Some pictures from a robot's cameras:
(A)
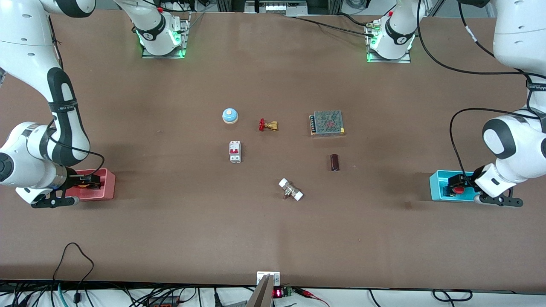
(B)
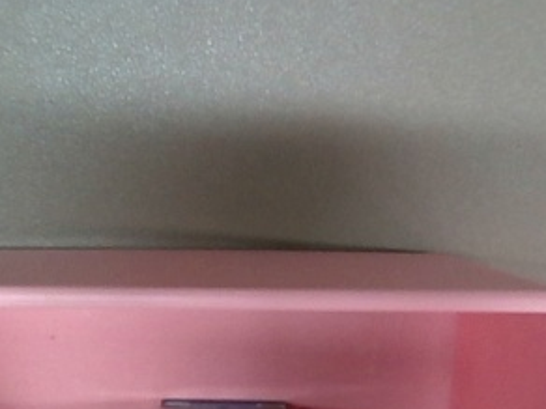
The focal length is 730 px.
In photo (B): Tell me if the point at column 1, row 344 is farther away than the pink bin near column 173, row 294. yep
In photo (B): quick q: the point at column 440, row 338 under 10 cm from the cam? nope
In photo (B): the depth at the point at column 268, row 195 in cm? 18 cm
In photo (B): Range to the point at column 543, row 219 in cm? 19 cm
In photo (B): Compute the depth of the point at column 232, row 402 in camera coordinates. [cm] 18 cm
